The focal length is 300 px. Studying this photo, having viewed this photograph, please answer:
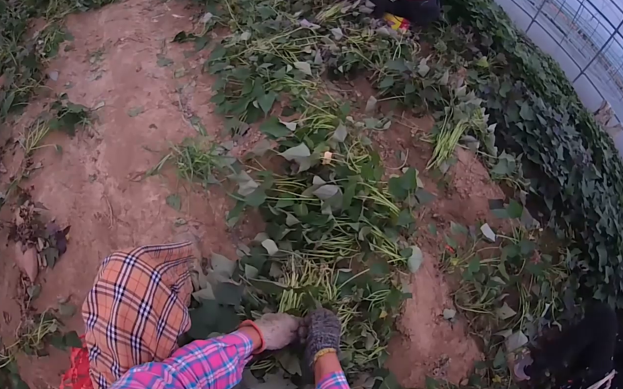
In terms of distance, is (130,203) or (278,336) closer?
(278,336)

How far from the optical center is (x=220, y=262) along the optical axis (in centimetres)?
78.0

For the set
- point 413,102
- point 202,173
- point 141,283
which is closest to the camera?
point 141,283

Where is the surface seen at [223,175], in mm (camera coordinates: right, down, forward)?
(-286, -61, 953)

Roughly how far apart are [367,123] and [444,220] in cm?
46.8

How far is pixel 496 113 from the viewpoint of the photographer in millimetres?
1268

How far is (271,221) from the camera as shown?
88.4cm

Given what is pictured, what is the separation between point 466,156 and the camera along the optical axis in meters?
1.105

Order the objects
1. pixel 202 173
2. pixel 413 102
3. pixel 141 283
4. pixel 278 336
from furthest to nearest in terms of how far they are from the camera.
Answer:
pixel 413 102, pixel 202 173, pixel 278 336, pixel 141 283

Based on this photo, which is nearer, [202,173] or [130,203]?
[130,203]

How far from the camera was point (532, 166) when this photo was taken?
118.7 cm

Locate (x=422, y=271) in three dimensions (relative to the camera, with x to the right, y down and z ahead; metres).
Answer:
(0.328, 0.226, 0.829)

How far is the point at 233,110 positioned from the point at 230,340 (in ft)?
2.614

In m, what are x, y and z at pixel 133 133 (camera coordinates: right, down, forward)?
(-0.598, -0.204, 0.877)

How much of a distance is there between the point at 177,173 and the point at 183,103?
0.364m

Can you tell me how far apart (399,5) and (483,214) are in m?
1.095

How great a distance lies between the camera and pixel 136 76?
1.021 m

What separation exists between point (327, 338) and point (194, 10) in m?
1.633

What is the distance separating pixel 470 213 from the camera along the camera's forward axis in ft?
3.389

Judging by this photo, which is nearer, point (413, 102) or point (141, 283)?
point (141, 283)

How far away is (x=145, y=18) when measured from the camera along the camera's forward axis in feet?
4.204

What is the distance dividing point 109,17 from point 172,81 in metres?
0.716

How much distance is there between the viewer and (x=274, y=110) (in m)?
1.031
